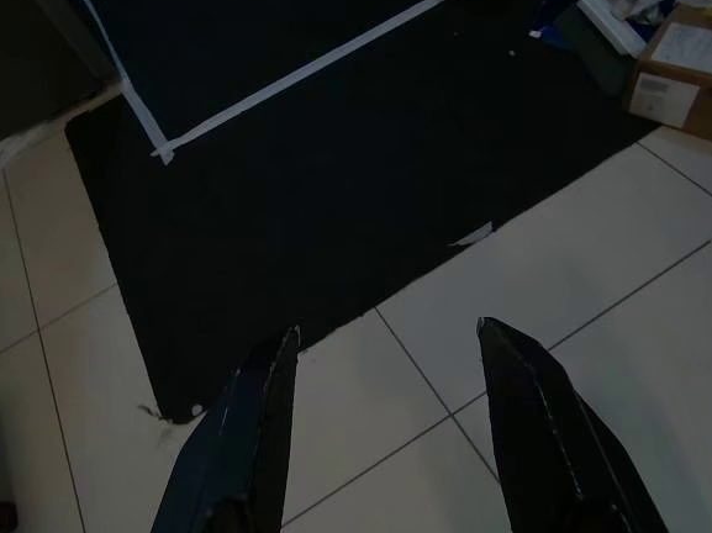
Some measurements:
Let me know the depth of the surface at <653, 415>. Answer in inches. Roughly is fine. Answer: 27 inches.
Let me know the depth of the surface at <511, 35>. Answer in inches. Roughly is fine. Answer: 44 inches.
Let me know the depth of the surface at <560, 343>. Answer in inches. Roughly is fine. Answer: 30 inches.
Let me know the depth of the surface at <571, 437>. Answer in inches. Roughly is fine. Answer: 3 inches.
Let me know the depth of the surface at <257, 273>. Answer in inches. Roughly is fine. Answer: 36 inches.
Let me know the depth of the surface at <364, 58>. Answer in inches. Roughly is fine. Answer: 46 inches.
